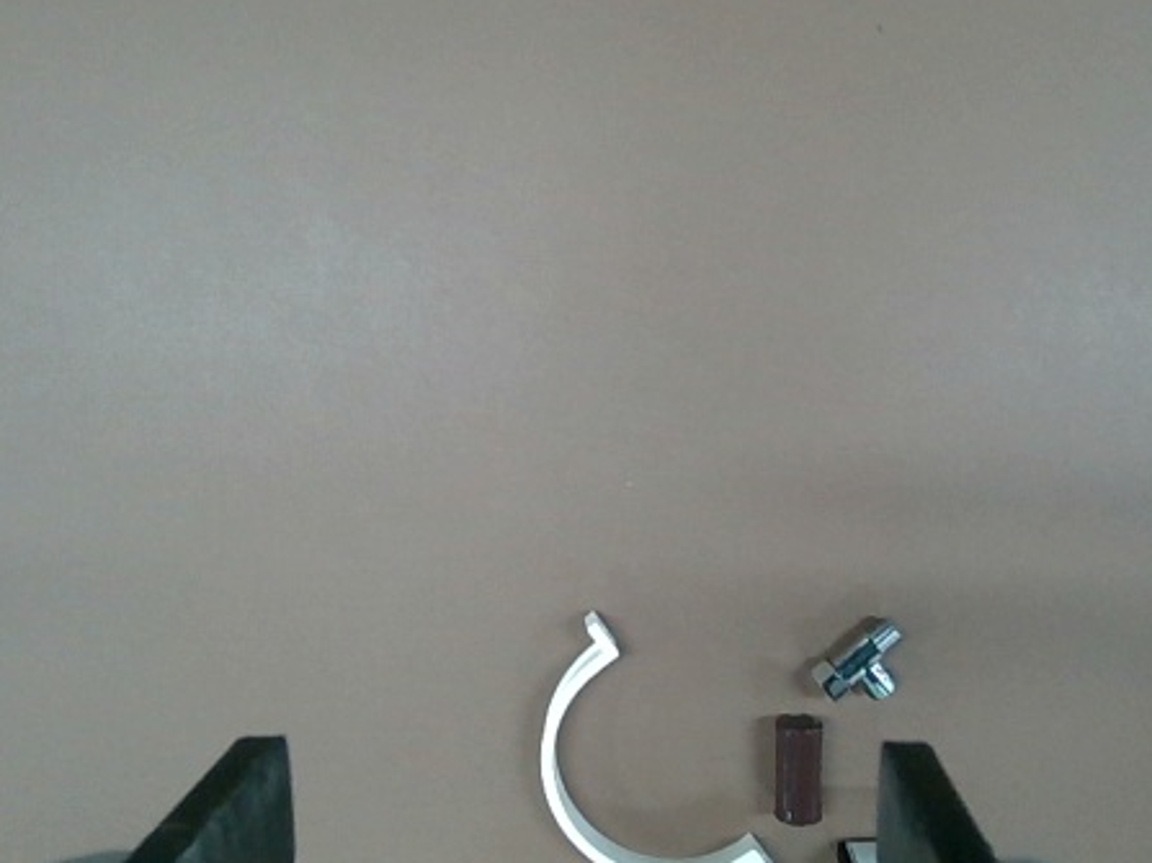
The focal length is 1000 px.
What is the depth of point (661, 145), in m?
0.614
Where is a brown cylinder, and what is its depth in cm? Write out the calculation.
Position in the image: (797, 730)
Endpoints: (797, 825), (800, 714)
Apparent size = √((800 - 797)² + (825 - 714)²) = 111 px
Physical size ≈ 6.7 cm
Distance = focal length × physical size / apparent size = 1000 × 6.7 / 111 = 60.4 cm
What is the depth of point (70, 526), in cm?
61.3
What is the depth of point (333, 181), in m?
0.608
